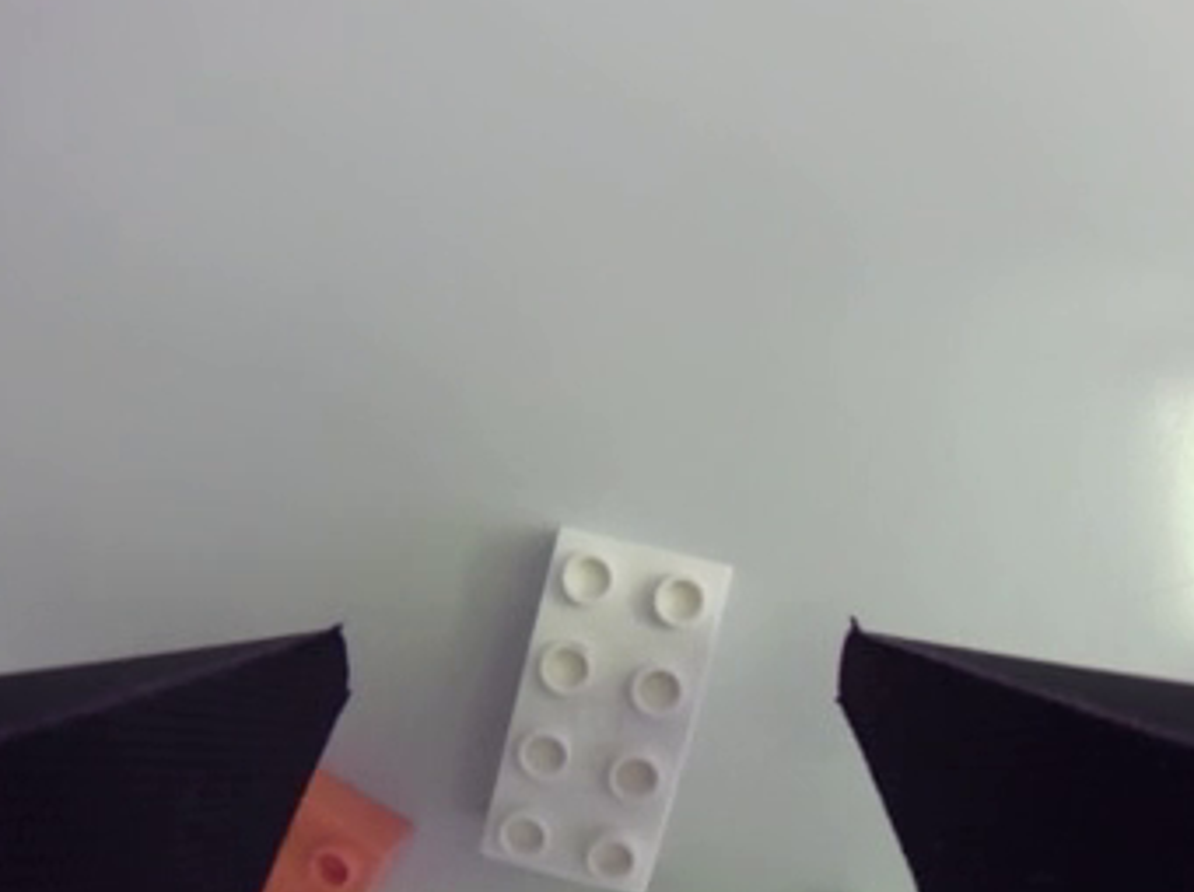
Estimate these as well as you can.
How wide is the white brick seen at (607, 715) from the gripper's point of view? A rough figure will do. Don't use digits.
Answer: three centimetres
